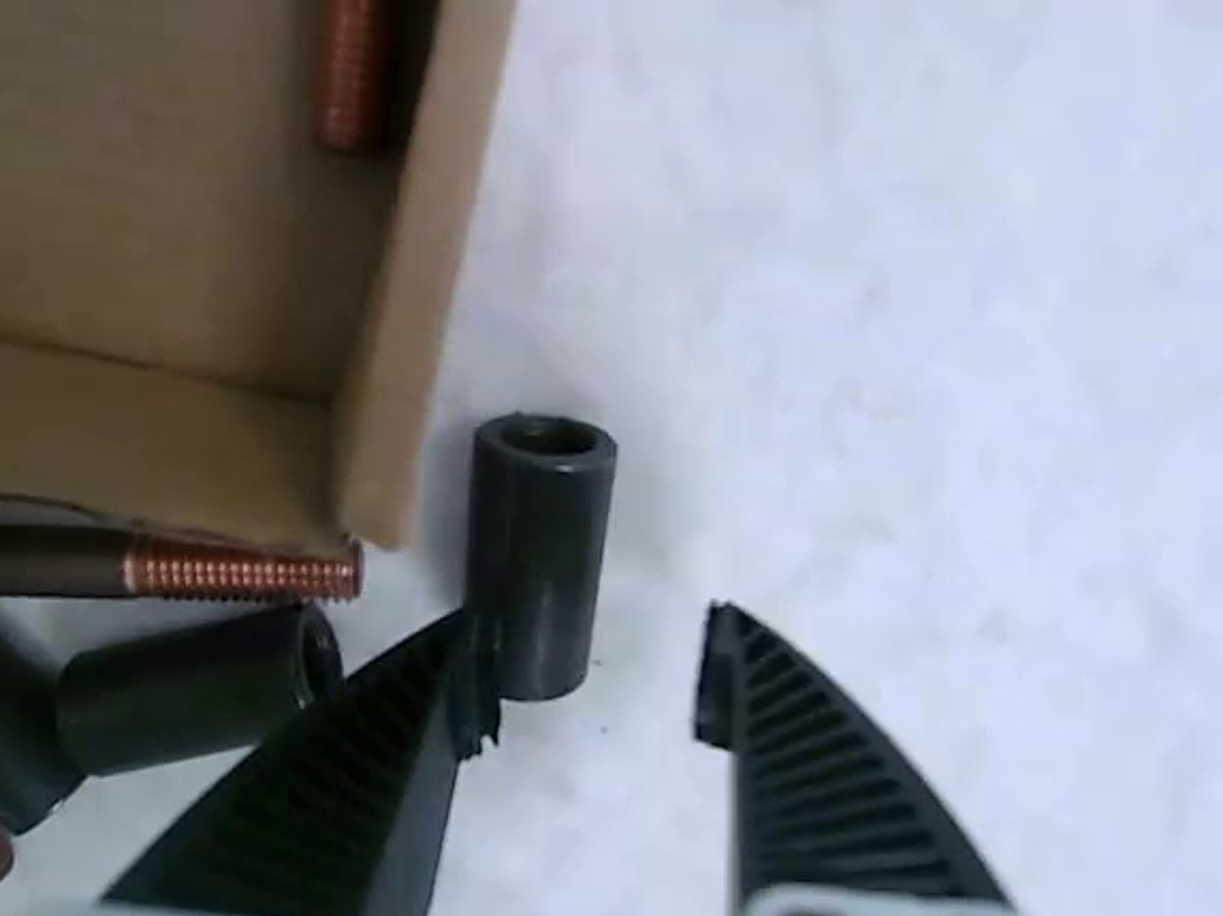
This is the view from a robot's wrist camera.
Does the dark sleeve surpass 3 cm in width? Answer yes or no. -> No
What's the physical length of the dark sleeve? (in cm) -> 3.8
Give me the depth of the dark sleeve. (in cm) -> 12.1
